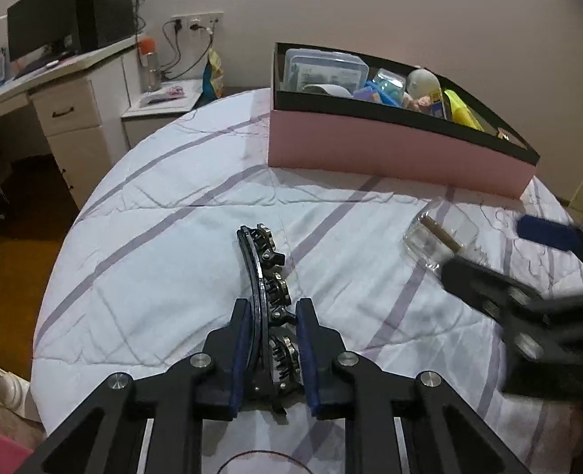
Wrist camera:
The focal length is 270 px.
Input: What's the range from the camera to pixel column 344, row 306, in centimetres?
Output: approximately 12.5 centimetres
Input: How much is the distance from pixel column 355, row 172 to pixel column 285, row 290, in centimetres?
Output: approximately 12.2 centimetres
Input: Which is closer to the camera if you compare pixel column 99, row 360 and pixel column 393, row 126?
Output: pixel column 99, row 360
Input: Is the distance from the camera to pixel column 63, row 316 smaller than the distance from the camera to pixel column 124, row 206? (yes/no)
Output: yes
